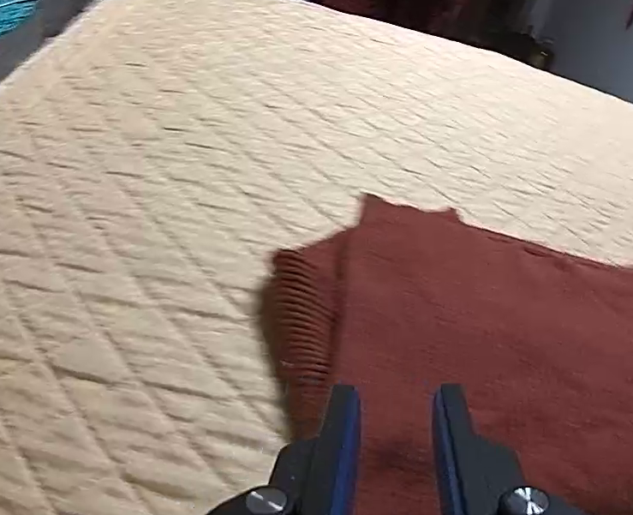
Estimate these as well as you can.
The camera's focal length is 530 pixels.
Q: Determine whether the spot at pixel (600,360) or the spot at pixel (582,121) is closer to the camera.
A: the spot at pixel (600,360)
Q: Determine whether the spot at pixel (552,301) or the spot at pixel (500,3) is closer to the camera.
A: the spot at pixel (552,301)
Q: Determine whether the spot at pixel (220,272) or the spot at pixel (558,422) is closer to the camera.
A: the spot at pixel (558,422)
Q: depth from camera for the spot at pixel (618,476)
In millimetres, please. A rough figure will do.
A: 175 millimetres
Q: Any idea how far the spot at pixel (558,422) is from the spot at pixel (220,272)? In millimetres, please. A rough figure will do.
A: 173 millimetres
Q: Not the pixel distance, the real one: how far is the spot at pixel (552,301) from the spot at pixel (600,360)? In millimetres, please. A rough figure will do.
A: 48 millimetres
